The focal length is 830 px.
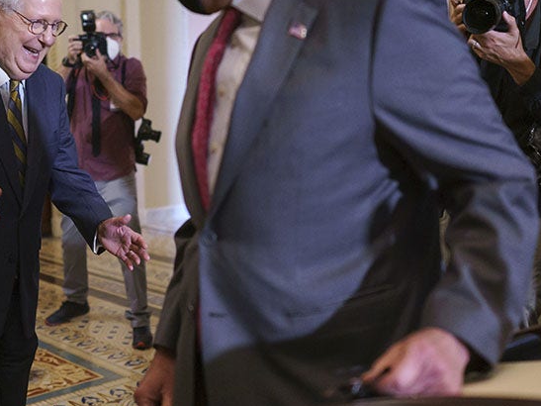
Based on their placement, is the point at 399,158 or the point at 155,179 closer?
the point at 399,158

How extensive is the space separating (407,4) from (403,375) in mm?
489

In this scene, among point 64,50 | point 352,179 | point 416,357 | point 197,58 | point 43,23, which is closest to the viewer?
point 416,357

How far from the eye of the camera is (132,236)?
6.91 ft

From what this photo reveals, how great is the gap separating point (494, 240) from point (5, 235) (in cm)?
148

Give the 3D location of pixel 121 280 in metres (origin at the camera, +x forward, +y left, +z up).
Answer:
(5.74, 1.04, -0.54)

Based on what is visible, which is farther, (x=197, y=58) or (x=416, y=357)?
(x=197, y=58)

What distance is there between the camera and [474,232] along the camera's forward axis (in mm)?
1066

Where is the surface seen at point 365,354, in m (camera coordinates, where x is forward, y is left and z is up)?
(1.19, -0.13, -0.21)

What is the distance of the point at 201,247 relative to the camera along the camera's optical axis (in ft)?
3.98

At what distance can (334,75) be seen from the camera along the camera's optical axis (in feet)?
3.70

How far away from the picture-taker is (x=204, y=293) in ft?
4.01

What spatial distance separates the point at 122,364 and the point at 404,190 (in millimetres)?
3091

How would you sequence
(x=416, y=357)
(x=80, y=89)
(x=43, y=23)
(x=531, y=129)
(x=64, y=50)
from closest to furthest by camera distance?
(x=416, y=357) < (x=43, y=23) < (x=531, y=129) < (x=80, y=89) < (x=64, y=50)

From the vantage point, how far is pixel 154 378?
141 centimetres

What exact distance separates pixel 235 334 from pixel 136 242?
0.93 metres

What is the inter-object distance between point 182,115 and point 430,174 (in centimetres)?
42

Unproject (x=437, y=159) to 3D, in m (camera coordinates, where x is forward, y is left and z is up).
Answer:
(1.09, -0.22, 0.06)

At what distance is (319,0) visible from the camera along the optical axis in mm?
1165

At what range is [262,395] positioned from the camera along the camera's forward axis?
1198mm

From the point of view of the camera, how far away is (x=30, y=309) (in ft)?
7.35

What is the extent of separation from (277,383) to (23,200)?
1.23 metres

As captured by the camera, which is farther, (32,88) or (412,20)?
(32,88)
